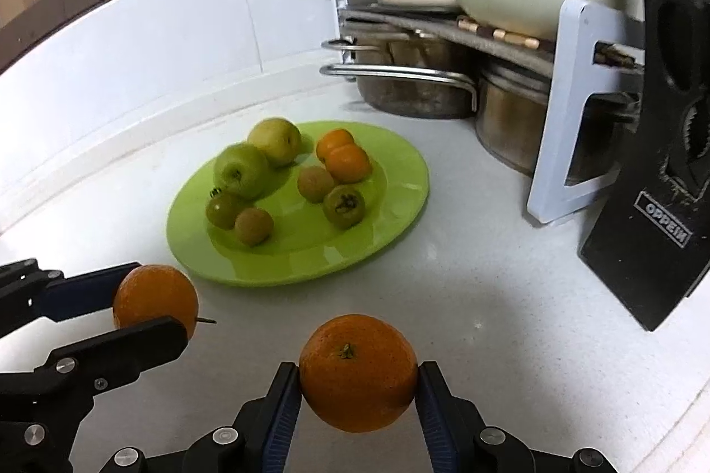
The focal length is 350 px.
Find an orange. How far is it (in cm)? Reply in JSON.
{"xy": [357, 363], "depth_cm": 10.4}
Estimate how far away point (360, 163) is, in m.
0.268
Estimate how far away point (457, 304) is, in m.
0.202
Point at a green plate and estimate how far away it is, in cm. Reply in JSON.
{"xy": [304, 247], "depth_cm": 23.7}
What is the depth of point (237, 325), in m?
0.207
